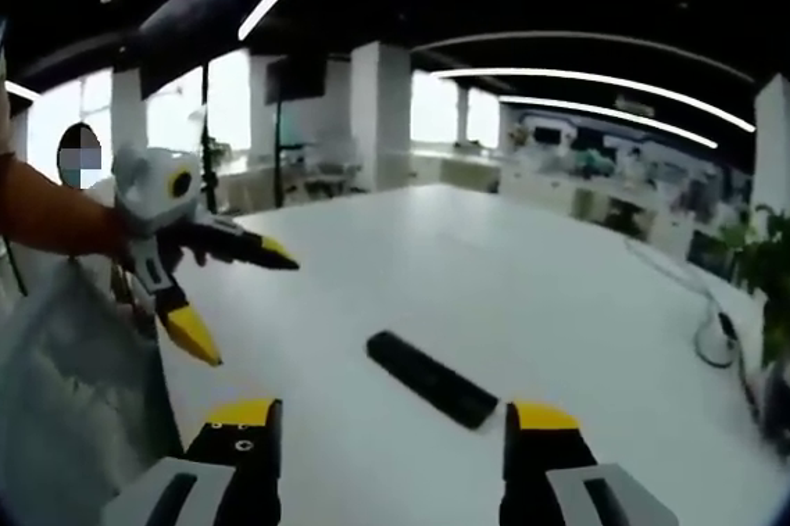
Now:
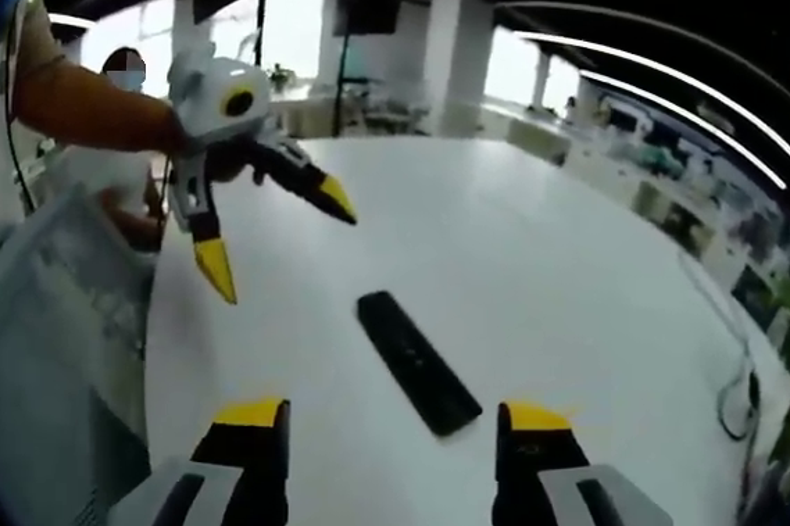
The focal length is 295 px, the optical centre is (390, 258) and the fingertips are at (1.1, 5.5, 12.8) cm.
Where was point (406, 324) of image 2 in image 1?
[413, 352]
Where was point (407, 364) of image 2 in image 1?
[423, 382]
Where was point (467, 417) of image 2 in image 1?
[487, 409]
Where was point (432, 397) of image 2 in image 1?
[452, 401]
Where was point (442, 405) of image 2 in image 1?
[462, 406]
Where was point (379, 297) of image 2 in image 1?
[383, 337]
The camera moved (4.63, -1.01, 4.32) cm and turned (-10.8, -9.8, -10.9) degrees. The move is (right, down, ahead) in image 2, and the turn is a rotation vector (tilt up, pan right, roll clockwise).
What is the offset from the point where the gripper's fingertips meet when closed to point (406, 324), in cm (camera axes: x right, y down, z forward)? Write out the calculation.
Same point in image 1: (413, 352)
Lens distortion: small
With the camera's turn undone = (413, 352) rotated by (10.8, 9.8, 10.9) degrees = (450, 303)
Shift in x = 450 − 406 = 44 px
Pixels from centre = 450 − 390 = 60 px
Depth = (focal length × move right − pixels from centre × move ahead) / shift = (295 × 4.63 − 60 × 4.32) / 44 = (1365.85 − 259.2) / 44 = 1106.65 / 44 = 25.2 cm
Right of the camera = (x − centre x) × depth / focal length = (406 − 390) × 25.2 / 295 = 1.4 cm
Down from the camera = (y − centre y) × depth / focal length = (324 − 258) × 25.2 / 295 = 5.6 cm
Offset = (right, down, depth) − fingertips = (1.4, 5.6, 25.2) − (1.1, 5.5, 12.8) = (0.3, 0.1, 12.4) cm
Is that point where the fingertips would close? no
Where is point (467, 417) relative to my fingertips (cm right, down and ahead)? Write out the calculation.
Same point in image 1: (487, 409)
Lens distortion: too large to triangulate
Depth by eye ≈ 18.8 cm
Right of the camera ≈ 5.6 cm
Down from the camera ≈ 11.6 cm
Offset = (right, down, depth) − fingertips = (5.6, 11.6, 18.8) − (1.1, 5.5, 12.8) = (4.5, 6.1, 6.0) cm
Is that point where the fingertips would close? no
